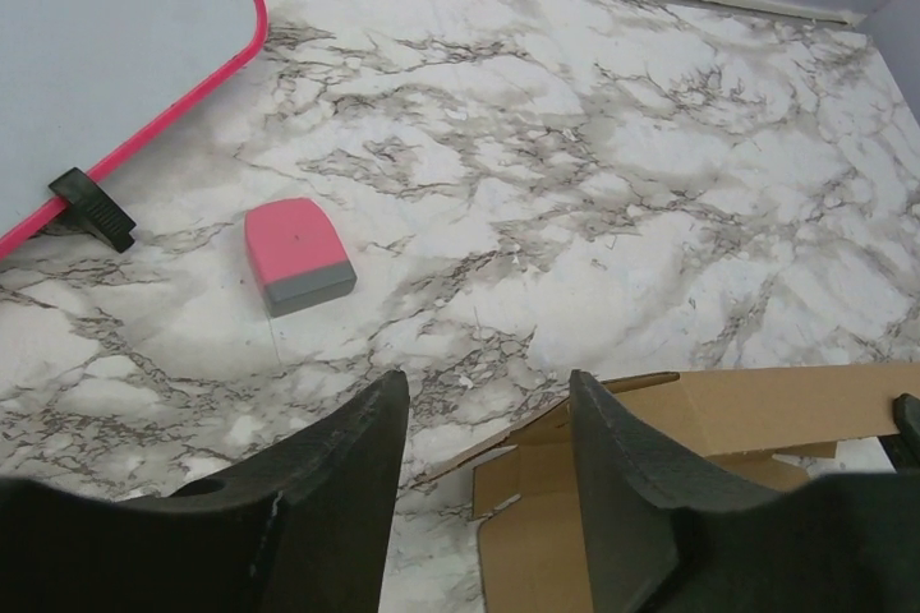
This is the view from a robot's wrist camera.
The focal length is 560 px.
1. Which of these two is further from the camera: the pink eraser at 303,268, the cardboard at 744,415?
The pink eraser
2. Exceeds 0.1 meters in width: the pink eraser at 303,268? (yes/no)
No
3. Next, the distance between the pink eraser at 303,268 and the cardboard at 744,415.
20 centimeters
